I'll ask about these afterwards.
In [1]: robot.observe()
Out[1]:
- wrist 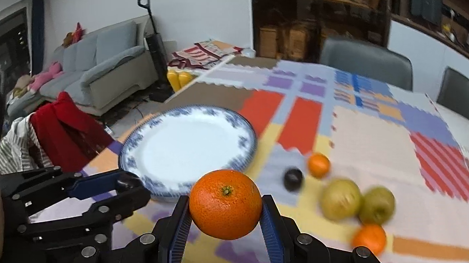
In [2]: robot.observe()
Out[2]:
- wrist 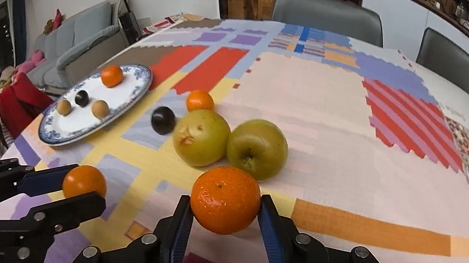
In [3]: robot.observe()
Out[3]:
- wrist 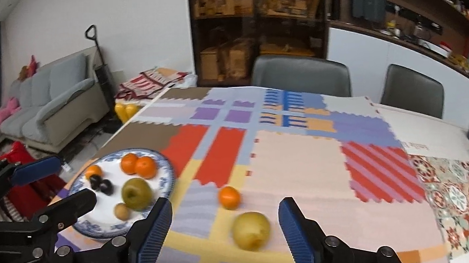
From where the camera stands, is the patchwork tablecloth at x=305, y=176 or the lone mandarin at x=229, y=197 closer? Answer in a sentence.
The lone mandarin is closest.
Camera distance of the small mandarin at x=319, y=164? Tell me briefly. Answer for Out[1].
Looks like 0.245 meters.
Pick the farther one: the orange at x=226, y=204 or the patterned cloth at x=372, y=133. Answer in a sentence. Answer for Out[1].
The patterned cloth is more distant.
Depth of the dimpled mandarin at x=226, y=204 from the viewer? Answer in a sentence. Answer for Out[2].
The dimpled mandarin at x=226, y=204 sits about 0.098 meters away.
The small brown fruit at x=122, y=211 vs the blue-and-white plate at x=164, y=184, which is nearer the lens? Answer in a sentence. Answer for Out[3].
The small brown fruit is nearer.
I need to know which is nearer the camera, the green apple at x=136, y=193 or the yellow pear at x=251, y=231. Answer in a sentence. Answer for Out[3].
Pretty sure it's the yellow pear.
